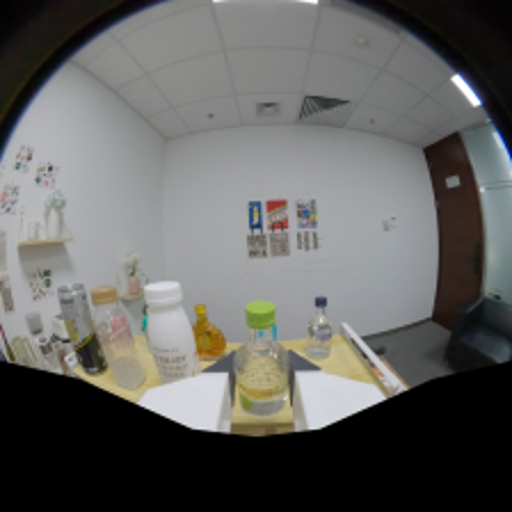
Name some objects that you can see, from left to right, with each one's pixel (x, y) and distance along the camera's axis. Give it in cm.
clear bottle with brown cap: [110, 325]; 18.0 cm
white plastic bottle: [170, 334]; 16.9 cm
amber glass bottle: [211, 344]; 28.4 cm
colorful wall poster: [254, 206]; 195.9 cm
colorful wall poster: [257, 243]; 198.1 cm
colorful wall poster: [277, 209]; 195.2 cm
colorful wall poster: [307, 209]; 194.0 cm
clear bottle with blue cap: [318, 332]; 26.6 cm

